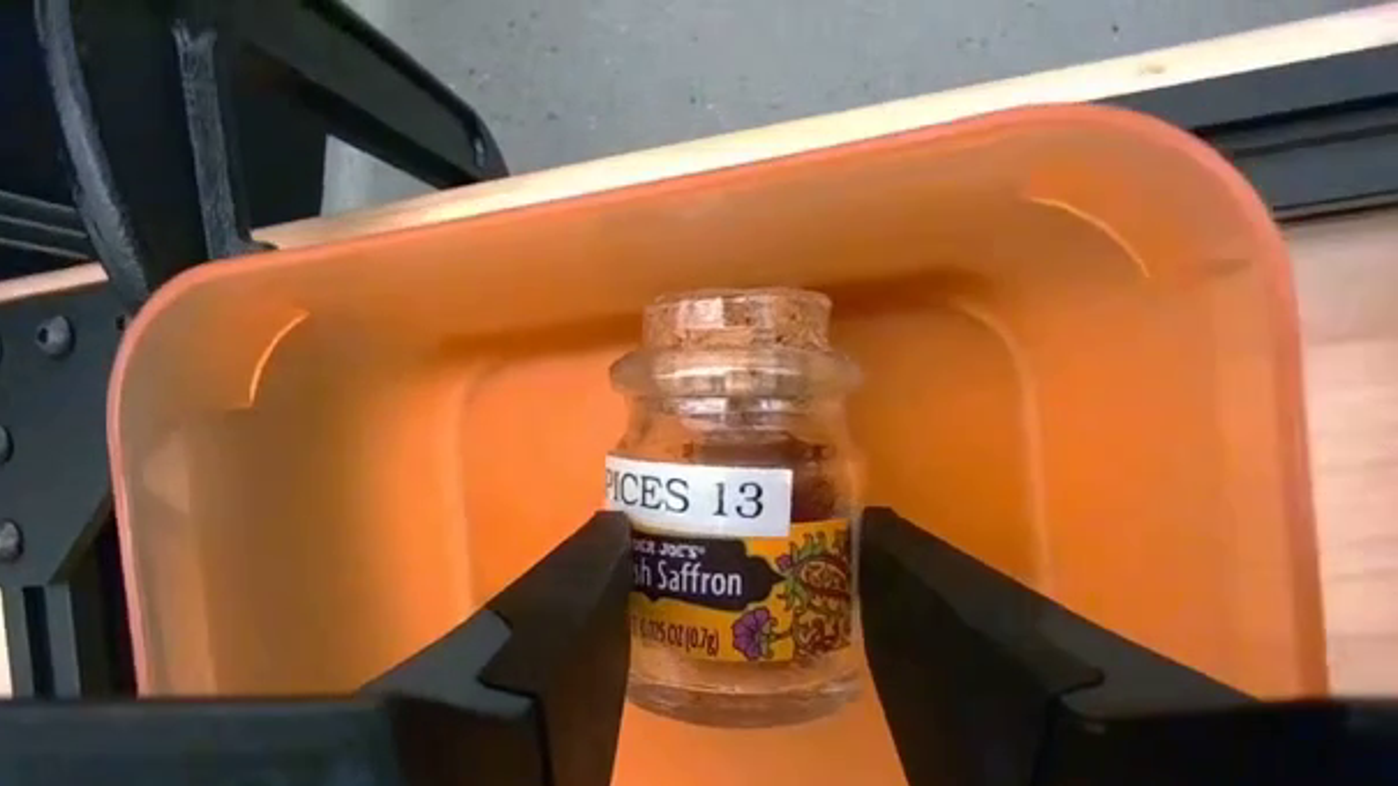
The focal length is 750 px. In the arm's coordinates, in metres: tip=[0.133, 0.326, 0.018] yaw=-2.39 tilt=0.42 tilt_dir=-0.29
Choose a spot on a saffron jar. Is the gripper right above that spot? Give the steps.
Saffron jar: at (729, 544)
Where the gripper would land: (736, 554)
Offset right in the image: about 0.002 m
Offset up in the image: about 0.004 m
Image right, in the arm's axes = (cos(yaw), sin(yaw)) = (cos(-2.39), sin(-2.39)) = (-0.731, -0.683)
Image up, in the arm's axes = (-sin(yaw), cos(yaw)) = (0.683, -0.731)
Move = offset right * image right + offset up * image up = 0.002 * (-0.731, -0.683) + 0.004 * (0.683, -0.731) = (0.001, -0.004) m
Target = tip + move = (0.133, 0.326) + (0.001, -0.004) = (0.134, 0.322) m
Length of the move = sqrt(0.001^2 + (-0.004)^2) = 0.004 m
Lined up (within 0.02 m)? 0.004 < 0.02, so yes
